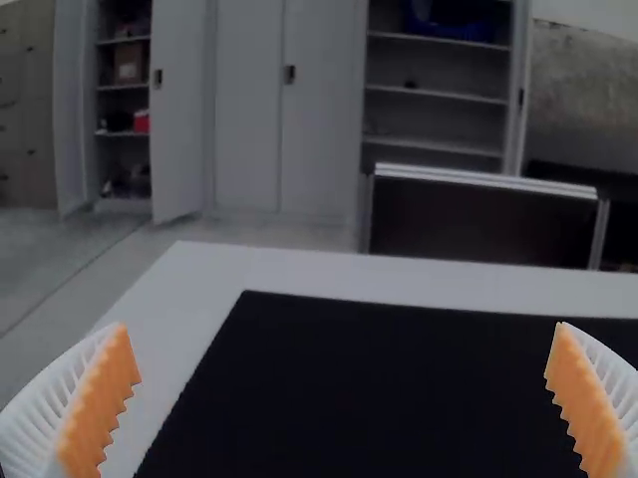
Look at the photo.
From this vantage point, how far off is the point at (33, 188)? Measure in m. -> Roughly 3.715 meters.
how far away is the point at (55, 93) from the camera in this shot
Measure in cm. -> Roughly 304.8 centimeters.
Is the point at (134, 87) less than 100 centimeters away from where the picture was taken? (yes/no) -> No.
